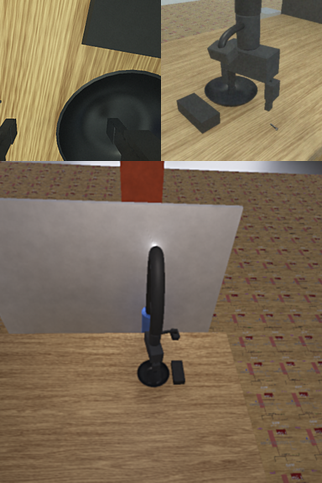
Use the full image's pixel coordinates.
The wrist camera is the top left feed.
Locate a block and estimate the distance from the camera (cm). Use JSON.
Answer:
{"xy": [151, 23], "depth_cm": 14.1}

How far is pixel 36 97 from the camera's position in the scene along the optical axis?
177mm

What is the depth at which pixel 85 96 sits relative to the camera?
17.0cm

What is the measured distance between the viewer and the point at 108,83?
0.552ft

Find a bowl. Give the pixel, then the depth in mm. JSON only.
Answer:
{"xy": [128, 104], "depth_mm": 188}

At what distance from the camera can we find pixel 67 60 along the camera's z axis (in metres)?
0.171

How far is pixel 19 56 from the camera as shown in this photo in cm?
16.3

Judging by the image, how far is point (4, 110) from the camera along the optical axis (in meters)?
0.176

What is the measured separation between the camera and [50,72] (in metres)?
0.171

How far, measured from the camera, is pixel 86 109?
0.182 meters
